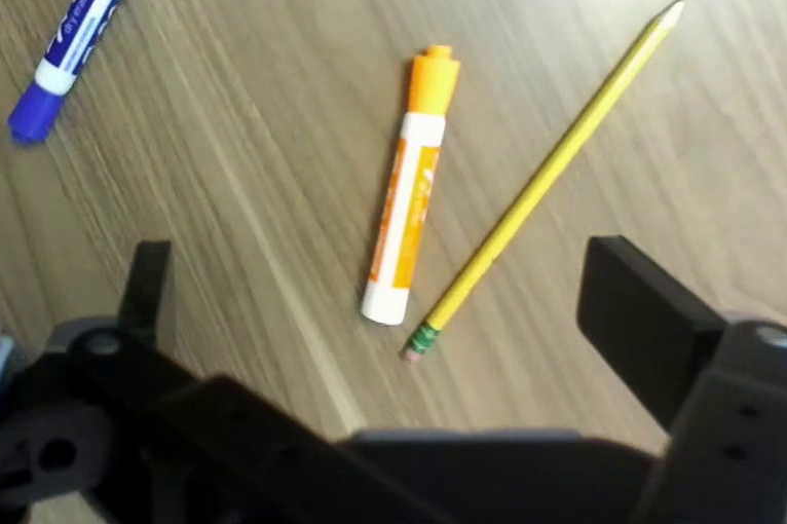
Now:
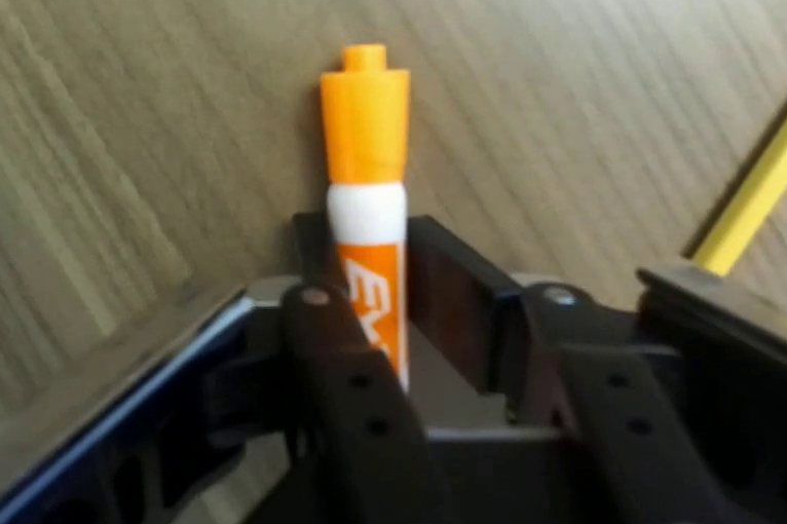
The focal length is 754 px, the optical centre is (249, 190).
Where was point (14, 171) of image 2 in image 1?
[195, 97]
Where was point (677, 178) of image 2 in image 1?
[538, 129]
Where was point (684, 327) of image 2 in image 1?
on the gripper
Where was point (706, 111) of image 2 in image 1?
[555, 96]
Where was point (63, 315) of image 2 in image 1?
[212, 177]
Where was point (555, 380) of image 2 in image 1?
on the gripper
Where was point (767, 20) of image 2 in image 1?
[588, 52]
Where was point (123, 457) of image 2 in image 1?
on the gripper
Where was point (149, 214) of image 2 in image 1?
[265, 126]
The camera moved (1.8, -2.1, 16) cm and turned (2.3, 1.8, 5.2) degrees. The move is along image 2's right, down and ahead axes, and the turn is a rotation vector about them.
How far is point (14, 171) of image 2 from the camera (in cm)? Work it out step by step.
Same point in image 1: (195, 97)
Lens distortion: small
Corrected for the turn = (195, 97) rotated by (-2.3, -1.8, -5.2) degrees = (165, 134)
Shift in x = 165 - 14 = 151 px
Pixels from centre = 165 - 249 = -84 px
Depth = (focal length * move right - pixels from centre * move ahead) / shift = (754 * 1.8 - (-84) * 16) / 151 = (1357.2 - (-1344)) / 151 = 2701.2 / 151 = 17.9 cm
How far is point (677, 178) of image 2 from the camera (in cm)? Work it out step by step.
Same point in image 1: (538, 129)
Lens distortion: small
Corrected for the turn = (538, 129) rotated by (-2.3, -1.8, -5.2) degrees = (505, 135)
Shift in x = 505 - 677 = -172 px
Pixels from centre = 505 - 249 = 256 px
Depth = (focal length * move right - pixels from centre * move ahead) / shift = (754 * 1.8 - 256 * 16) / (-172) = (1357.2 - 4096) / (-172) = -2738.8 / (-172) = 15.9 cm
